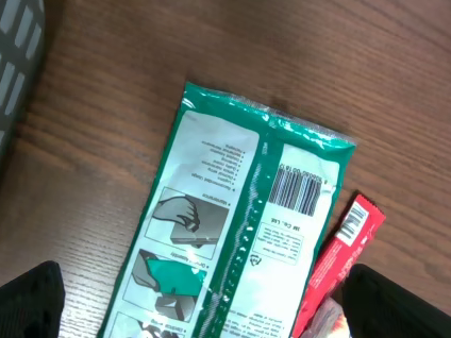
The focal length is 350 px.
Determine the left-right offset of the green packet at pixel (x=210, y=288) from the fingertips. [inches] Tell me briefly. From here, 0.3 in right.
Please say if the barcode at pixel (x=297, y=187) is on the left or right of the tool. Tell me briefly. right
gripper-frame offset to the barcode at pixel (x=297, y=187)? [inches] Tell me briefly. Move 2.9 in right, 2.4 in down and 6.0 in forward.
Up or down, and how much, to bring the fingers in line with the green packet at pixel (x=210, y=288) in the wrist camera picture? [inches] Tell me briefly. Jog 4.7 in down.
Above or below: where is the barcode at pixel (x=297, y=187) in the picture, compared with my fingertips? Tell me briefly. In the picture, the barcode at pixel (x=297, y=187) is above the fingertips.
